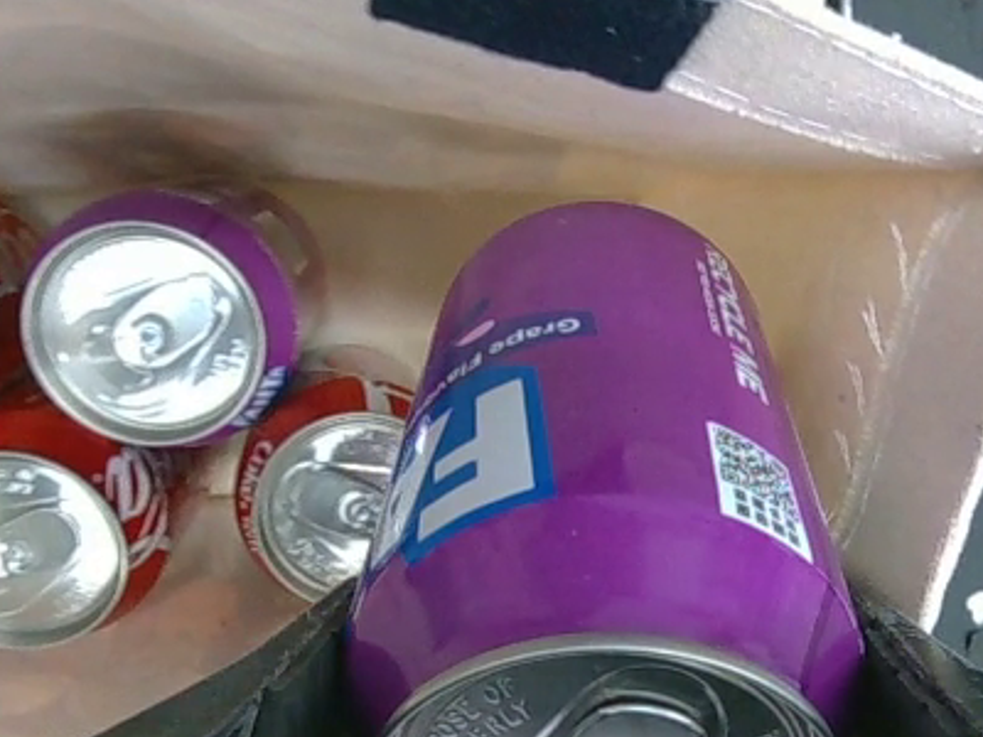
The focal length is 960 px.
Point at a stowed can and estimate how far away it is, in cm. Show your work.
Position in the image: (153, 337)
Edge pixels: (160, 190), (160, 448)
Apparent span = 448 - 190 = 258 px
True span ≈ 6.3 cm
Depth = focal length × true span / apparent span = 960 × 6.3 / 258 = 23.4 cm
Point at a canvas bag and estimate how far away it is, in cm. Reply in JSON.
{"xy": [964, 386], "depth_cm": 13.2}
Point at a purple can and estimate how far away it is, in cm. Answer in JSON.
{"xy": [593, 534], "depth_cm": 10.0}
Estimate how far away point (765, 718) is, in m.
0.10
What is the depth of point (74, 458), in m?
0.24
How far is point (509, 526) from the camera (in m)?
0.10
